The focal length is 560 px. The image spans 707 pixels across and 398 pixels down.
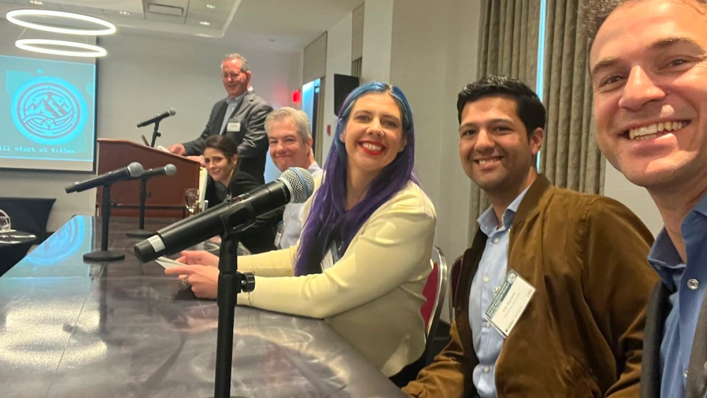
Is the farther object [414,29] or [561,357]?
[414,29]

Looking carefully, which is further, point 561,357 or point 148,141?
point 148,141

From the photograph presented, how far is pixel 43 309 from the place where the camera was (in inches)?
54.3

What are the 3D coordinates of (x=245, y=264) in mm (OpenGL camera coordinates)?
(-376, -227, -1960)

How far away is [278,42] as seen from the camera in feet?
28.2

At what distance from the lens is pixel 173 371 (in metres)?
1.03

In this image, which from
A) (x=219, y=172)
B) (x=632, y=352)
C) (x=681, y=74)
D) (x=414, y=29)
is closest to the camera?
(x=681, y=74)

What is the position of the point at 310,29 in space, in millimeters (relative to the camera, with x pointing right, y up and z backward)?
(-594, 2348, -7722)

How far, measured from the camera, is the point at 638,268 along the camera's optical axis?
3.72 ft

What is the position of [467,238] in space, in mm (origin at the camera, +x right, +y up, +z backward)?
(894, -310, -4374)

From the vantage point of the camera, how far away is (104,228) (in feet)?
6.81

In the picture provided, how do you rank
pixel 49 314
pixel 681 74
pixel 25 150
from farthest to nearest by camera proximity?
pixel 25 150 > pixel 49 314 > pixel 681 74

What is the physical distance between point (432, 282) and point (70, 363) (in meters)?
1.26

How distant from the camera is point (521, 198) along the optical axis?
1.41 metres

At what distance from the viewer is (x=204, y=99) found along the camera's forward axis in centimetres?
896

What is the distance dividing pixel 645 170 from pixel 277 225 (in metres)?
2.32

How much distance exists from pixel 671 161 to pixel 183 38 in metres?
8.80

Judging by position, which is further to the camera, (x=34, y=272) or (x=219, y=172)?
(x=219, y=172)

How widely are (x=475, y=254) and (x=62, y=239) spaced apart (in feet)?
6.04

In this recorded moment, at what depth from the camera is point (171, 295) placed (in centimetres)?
158

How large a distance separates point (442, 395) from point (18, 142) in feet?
28.0

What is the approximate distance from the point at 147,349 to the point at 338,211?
31.7 inches

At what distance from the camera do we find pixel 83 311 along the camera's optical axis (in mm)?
1378
